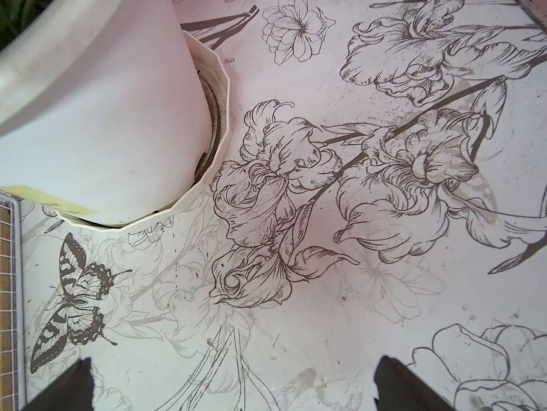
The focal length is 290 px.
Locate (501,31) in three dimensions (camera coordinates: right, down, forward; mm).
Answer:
(153, -110, 226)

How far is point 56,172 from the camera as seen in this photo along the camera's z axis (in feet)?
0.388

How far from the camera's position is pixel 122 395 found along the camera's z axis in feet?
0.570

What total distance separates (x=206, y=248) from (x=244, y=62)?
0.478 feet

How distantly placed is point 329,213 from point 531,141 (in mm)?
125

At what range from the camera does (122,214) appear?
178 mm

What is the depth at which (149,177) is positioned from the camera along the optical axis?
0.161 metres

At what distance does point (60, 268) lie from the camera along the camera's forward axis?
0.203 meters

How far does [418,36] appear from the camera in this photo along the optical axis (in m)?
0.232

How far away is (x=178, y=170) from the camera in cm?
18.0

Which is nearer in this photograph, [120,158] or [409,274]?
[120,158]

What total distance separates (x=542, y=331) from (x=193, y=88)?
0.223 meters

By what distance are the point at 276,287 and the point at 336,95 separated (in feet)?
0.446

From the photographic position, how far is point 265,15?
0.255m

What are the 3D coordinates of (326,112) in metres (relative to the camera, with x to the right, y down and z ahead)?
(0.037, -0.062, 0.221)

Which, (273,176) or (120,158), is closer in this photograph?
(120,158)
